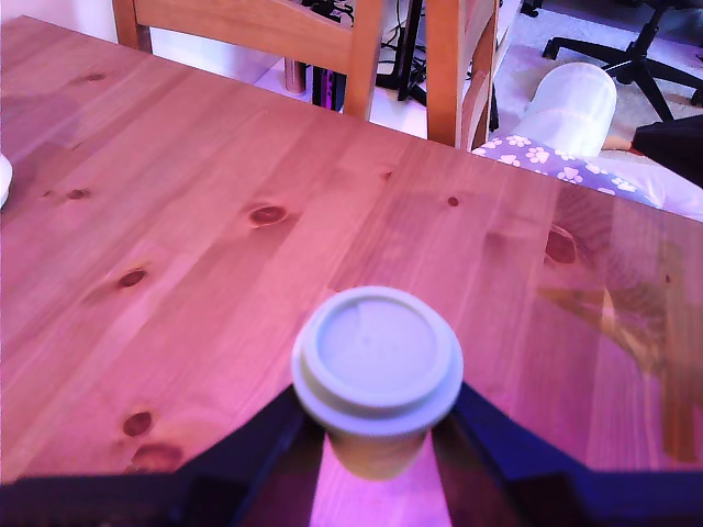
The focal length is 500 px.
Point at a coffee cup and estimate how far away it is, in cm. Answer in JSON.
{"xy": [379, 361], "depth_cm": 9.4}
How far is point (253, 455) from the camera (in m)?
0.087
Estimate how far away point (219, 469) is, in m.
0.082
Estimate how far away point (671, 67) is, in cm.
193.8
